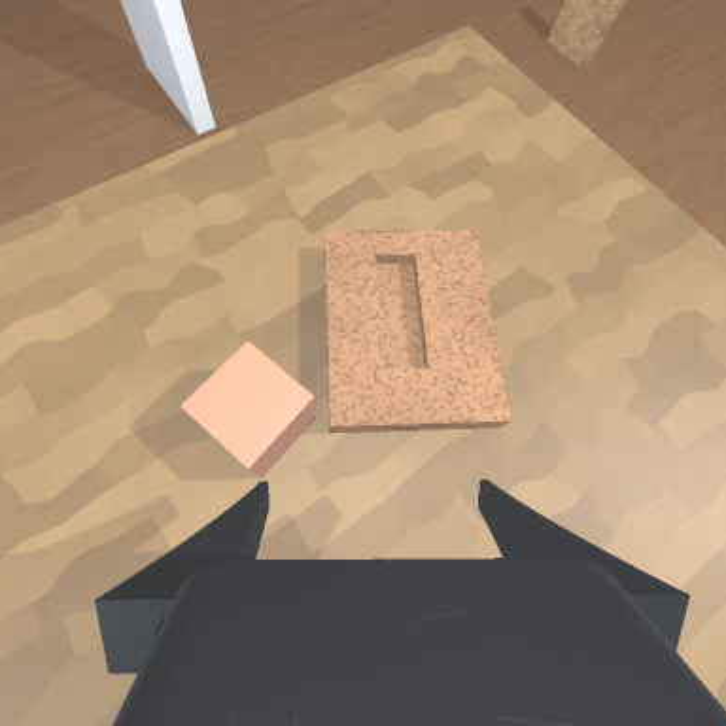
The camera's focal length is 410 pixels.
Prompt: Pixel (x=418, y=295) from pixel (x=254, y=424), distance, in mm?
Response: 112

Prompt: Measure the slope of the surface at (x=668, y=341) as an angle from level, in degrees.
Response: 0

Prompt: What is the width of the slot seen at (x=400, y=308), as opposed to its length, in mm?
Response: 22

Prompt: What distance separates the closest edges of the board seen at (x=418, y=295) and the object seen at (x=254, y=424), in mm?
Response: 6

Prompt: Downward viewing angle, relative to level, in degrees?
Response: 69

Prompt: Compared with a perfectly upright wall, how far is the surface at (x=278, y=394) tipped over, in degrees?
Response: 90

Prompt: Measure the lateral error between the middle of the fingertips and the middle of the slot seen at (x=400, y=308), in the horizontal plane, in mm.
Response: 97

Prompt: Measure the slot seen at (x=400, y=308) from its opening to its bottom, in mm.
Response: 9

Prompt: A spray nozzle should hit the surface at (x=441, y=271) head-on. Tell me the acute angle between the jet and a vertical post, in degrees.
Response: 0

